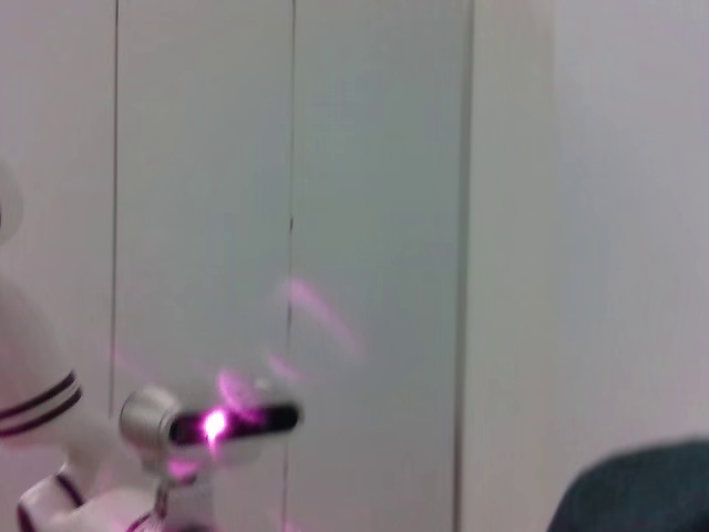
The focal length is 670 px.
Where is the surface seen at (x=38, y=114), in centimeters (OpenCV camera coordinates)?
(-60.0, -28.6, 125.6)

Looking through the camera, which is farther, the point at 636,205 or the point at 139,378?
the point at 139,378

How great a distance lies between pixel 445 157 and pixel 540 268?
403 millimetres

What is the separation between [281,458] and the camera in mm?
1278

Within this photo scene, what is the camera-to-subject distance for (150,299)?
1264 mm

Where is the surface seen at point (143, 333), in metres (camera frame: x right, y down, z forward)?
(-0.409, 0.121, 1.263)

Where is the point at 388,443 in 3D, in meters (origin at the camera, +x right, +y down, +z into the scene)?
(0.051, 0.338, 1.293)

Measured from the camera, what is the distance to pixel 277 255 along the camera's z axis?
50.64 inches

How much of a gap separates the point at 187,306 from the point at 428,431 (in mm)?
519

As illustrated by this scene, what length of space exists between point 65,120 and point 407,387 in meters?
0.816

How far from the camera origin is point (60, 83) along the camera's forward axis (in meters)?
1.261

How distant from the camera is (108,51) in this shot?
1271mm

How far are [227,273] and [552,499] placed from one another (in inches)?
27.28

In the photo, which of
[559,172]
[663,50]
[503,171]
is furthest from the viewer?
[503,171]

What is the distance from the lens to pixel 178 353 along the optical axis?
4.156 ft

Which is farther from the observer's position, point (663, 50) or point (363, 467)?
point (363, 467)

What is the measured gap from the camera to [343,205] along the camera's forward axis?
4.274 feet

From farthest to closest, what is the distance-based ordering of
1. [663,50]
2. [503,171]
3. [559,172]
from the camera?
[503,171] > [559,172] > [663,50]

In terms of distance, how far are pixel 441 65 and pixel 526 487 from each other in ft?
2.621

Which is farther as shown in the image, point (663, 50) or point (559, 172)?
point (559, 172)

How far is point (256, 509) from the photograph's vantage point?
50.23 inches

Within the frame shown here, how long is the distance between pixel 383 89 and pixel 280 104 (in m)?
0.204

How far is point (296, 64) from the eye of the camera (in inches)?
51.33
